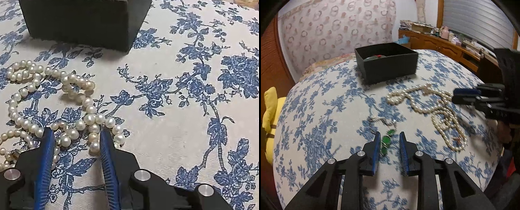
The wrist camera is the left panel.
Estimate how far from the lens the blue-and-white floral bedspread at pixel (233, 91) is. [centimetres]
17.9cm
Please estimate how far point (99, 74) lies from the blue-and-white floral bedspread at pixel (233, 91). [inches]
5.0in
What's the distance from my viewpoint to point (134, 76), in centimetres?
19.0cm
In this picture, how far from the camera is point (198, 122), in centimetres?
15.9cm
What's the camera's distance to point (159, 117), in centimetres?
16.2cm
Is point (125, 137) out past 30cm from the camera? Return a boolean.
false
